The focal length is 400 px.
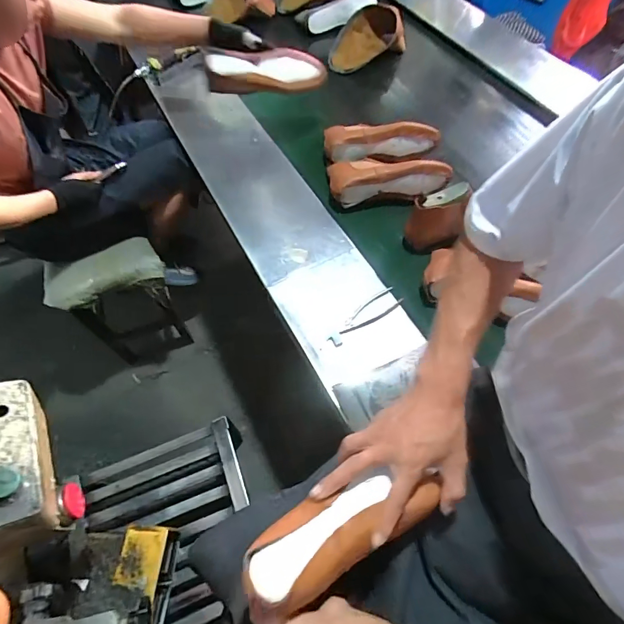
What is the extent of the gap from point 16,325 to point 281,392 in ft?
3.107

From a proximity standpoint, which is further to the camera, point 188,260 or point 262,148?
point 188,260

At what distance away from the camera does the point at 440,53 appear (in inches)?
55.66

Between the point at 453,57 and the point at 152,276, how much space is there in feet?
4.289

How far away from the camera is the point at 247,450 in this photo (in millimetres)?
1363

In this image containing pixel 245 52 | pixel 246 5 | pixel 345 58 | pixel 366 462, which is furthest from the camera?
pixel 246 5

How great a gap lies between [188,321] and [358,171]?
35.56 inches

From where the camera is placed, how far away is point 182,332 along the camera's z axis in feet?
5.040

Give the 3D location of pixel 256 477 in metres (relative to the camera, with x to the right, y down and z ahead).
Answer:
(-0.188, 0.558, 1.334)

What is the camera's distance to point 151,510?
1.031 meters

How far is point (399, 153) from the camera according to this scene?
1.067 metres

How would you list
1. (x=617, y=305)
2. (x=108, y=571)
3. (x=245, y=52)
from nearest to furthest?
(x=617, y=305) < (x=108, y=571) < (x=245, y=52)

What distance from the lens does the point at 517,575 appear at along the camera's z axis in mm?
421

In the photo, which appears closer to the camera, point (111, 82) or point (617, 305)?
point (617, 305)

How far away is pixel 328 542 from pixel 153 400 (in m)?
1.221

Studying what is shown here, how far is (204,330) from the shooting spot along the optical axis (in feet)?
5.059

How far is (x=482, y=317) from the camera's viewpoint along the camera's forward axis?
0.451 m

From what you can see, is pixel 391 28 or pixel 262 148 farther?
pixel 391 28

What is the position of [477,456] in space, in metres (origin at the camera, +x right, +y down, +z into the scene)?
(0.192, 0.168, 0.459)

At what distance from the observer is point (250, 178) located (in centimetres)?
103.8

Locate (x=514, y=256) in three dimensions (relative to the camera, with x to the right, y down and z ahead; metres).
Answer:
(0.231, -0.064, 0.451)

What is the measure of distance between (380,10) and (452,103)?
1.346 feet

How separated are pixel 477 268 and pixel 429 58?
1.290 metres
